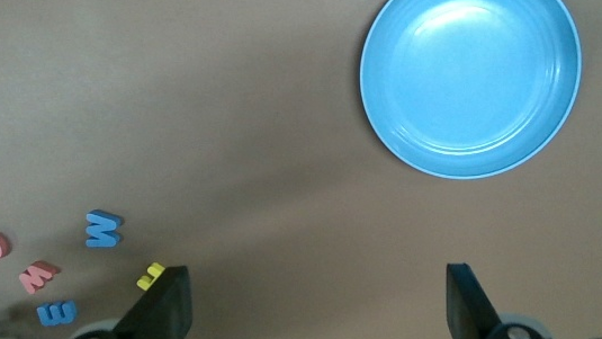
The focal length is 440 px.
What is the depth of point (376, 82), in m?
0.401
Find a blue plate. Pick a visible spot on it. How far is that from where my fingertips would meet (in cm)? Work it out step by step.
Where the fingertips would meet: at (319, 270), depth: about 16.4 cm
Blue plate: at (472, 60), depth: about 40.5 cm
Forward = object depth - fingertip depth = 40.5 - 16.4 = 24.1 cm
Right of the fingertips: about 12.6 cm
Down from the fingertips: about -10.8 cm
Distance = sqrt(forward^2 + right^2 + down^2) = sqrt(24.1^2 + 12.6^2 + (-10.8)^2) = 29.3 cm
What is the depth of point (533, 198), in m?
0.442
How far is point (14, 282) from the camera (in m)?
0.468
